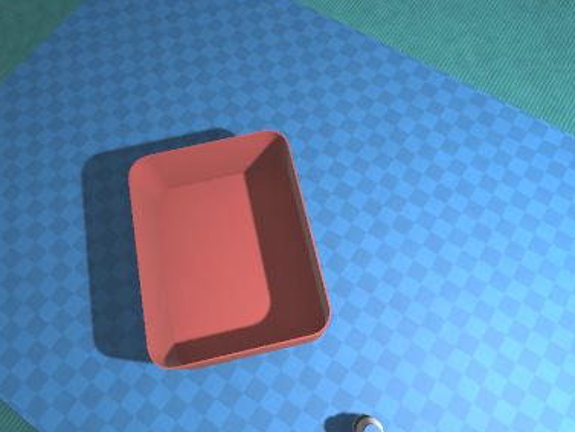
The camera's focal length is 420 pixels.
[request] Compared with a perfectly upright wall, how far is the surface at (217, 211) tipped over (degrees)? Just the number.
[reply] 90
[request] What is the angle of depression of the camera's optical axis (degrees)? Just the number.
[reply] 70
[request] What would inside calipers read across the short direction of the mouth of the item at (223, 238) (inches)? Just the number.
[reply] 11.6
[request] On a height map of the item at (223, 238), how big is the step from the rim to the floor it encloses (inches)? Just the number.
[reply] 5.7
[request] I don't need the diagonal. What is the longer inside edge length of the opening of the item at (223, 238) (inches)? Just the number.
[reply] 14.9
